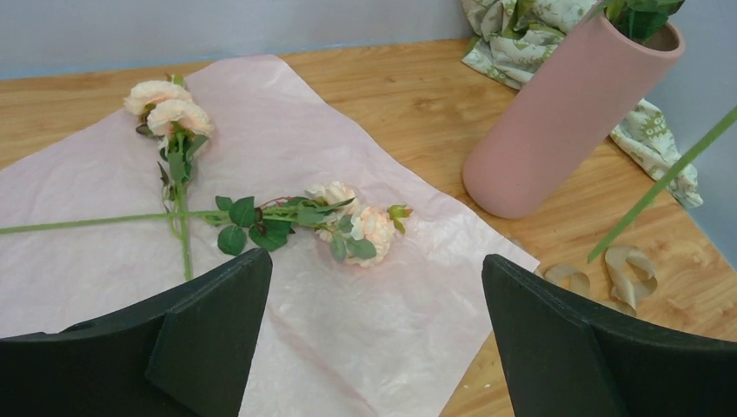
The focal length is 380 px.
Moving forward 6 centimetres along where it's aimed, does the hand stay short of the paper at x=375, y=332? Yep.
Test item: indicate whether the vase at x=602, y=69 is located left or right of the gripper. Right.
How far ahead of the fingertips, along the approach axis, is the vase (cm)? About 23.9 centimetres.
